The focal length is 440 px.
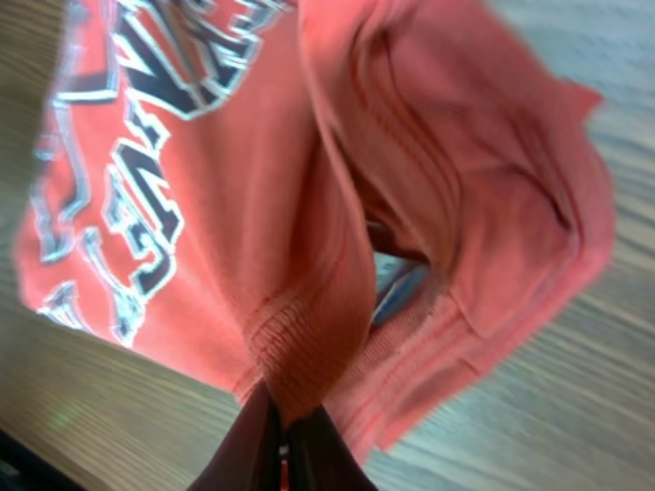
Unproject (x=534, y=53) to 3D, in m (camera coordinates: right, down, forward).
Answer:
(0.076, -0.071, 0.171)

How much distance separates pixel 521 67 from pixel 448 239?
6.7cm

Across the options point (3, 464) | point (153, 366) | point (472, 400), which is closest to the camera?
point (472, 400)

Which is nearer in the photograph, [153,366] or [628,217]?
[628,217]

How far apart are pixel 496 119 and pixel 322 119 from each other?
6.5 cm

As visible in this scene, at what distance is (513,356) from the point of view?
0.671 feet

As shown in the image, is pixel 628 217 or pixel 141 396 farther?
pixel 141 396

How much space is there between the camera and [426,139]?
17.2cm

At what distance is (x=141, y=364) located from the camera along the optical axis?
0.282 m

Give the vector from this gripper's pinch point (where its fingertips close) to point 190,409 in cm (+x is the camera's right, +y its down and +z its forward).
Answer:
(-7.9, 7.1, 18.3)

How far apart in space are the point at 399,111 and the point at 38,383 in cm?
33.7

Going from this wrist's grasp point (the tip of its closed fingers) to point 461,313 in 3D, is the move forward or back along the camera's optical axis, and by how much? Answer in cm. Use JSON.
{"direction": "forward", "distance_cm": 8.0}

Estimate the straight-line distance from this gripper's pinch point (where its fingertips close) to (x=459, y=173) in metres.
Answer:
0.116

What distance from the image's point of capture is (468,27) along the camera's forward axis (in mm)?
165

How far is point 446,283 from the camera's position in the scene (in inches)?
6.85

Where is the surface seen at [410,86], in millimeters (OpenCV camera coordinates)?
(30, -59, 168)

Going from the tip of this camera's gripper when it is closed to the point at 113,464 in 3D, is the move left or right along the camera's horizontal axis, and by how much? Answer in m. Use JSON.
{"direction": "left", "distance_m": 0.151}

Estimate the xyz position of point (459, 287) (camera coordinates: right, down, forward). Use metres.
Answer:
(0.049, 0.016, 0.173)

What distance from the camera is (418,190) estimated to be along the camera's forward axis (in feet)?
0.553

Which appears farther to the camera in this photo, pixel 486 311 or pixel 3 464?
pixel 3 464

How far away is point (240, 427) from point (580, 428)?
189 mm

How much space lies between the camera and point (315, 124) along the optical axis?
0.156m

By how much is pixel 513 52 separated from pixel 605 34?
0.031m

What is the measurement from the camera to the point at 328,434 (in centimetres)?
6.9

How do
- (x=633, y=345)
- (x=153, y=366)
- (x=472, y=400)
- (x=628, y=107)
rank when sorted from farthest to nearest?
(x=153, y=366) > (x=472, y=400) > (x=633, y=345) > (x=628, y=107)

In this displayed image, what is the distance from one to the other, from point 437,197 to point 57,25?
23.0 centimetres

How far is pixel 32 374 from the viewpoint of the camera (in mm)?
324
